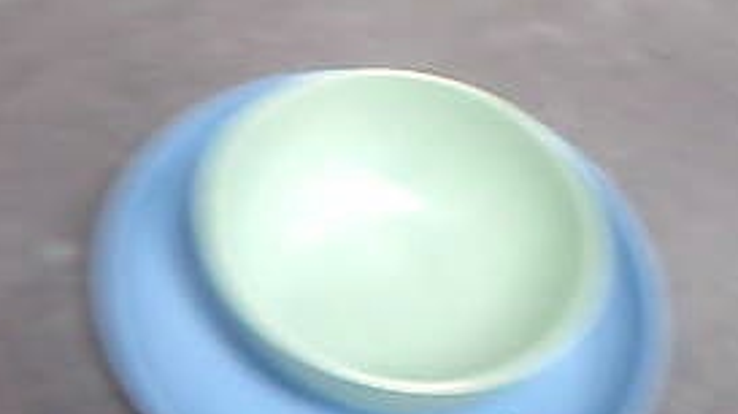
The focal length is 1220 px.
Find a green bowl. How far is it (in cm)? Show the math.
Location: (404, 234)
Edges: (266, 97), (536, 367)
Span in pixels = √((536 − 266)² + (367 − 97)²) = 382 px
True span ≈ 13.9 cm
Depth = focal length × true span ÷ span in pixels = 1220 × 13.9 ÷ 382 = 44.4 cm
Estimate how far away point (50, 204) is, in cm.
46.1
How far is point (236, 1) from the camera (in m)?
0.552
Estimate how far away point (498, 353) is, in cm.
43.8
